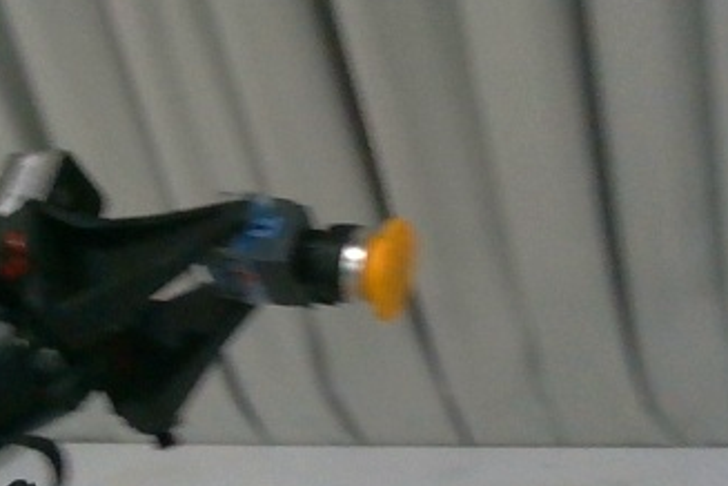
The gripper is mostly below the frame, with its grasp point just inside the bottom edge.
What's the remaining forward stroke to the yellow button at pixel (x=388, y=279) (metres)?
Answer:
~0.209 metres
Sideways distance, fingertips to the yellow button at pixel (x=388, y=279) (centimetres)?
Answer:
right by 2.5 centimetres
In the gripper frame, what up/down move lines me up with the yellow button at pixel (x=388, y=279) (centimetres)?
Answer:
down by 9.3 centimetres
